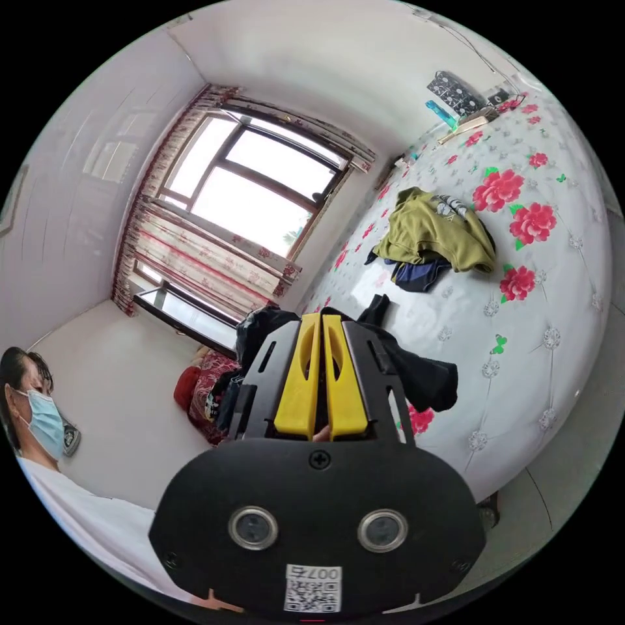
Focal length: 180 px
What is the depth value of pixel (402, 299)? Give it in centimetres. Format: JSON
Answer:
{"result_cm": 57.0}
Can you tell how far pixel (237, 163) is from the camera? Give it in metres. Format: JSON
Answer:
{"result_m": 1.515}
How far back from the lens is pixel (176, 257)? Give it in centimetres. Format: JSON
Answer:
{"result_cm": 170.4}
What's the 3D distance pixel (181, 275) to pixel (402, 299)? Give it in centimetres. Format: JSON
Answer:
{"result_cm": 227.9}
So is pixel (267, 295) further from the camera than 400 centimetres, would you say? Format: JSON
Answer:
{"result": false}
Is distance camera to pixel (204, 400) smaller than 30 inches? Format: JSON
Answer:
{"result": false}
